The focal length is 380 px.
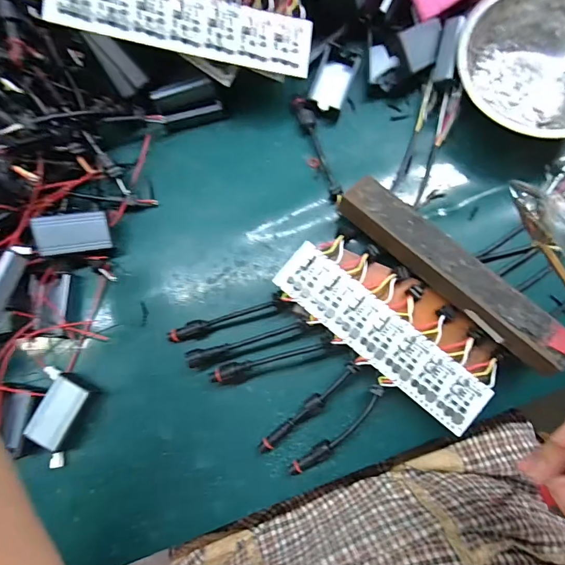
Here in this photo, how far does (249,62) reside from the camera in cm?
29.6

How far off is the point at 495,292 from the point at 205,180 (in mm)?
242

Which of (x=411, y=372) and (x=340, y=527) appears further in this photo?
(x=340, y=527)

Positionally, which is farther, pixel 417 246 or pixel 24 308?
pixel 24 308

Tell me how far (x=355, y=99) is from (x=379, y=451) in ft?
0.947

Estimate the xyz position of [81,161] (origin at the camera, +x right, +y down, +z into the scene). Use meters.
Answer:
(-0.155, -0.092, 0.316)

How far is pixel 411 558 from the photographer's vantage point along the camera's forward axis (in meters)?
0.259

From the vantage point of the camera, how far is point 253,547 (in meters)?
0.321

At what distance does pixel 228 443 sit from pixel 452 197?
0.872 ft

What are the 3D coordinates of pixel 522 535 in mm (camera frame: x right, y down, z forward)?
(183, 192, 264)

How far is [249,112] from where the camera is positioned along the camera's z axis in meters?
0.344

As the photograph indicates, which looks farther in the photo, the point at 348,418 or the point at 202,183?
the point at 202,183

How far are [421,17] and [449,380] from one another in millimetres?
285

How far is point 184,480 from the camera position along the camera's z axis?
284mm

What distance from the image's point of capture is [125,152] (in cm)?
34.4

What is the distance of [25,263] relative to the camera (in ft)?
0.962

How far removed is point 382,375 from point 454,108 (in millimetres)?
220

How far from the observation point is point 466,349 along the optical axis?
263 millimetres

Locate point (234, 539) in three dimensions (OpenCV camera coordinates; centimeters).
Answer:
(-4.5, 24.2, 34.1)

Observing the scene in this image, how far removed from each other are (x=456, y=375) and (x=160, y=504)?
0.793ft

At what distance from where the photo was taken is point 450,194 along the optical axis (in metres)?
0.314
